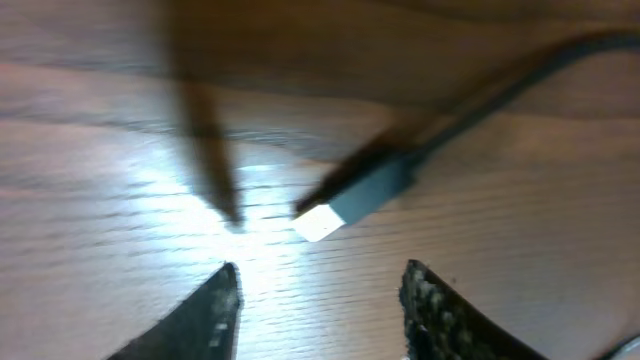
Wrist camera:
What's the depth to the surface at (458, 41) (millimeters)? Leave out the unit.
88

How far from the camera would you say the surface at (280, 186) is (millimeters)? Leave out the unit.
102

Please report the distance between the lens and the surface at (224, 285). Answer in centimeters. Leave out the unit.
8.5

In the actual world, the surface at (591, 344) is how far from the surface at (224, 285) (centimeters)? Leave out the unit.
23.0

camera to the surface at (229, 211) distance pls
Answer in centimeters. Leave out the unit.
10.3

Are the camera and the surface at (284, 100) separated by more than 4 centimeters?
yes

